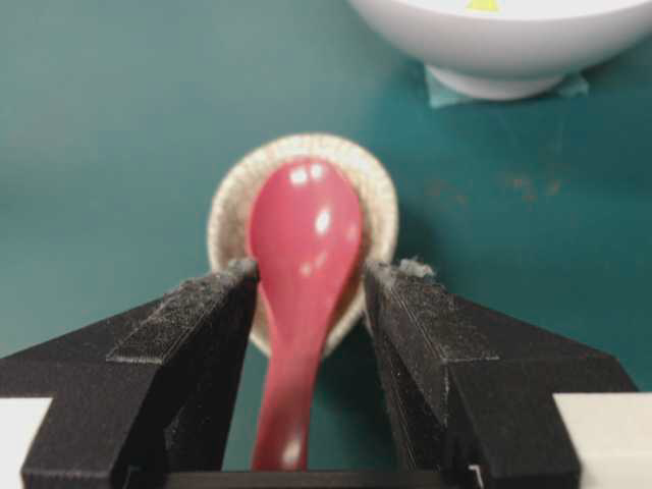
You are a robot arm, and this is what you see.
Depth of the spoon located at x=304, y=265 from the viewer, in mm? 217
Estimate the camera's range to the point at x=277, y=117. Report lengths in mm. 299
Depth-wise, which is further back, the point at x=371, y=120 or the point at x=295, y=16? point at x=295, y=16
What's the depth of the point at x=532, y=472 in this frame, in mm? 76
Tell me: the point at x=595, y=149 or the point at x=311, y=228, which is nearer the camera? point at x=311, y=228
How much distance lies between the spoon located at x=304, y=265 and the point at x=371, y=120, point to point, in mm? 101
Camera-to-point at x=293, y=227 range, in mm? 226
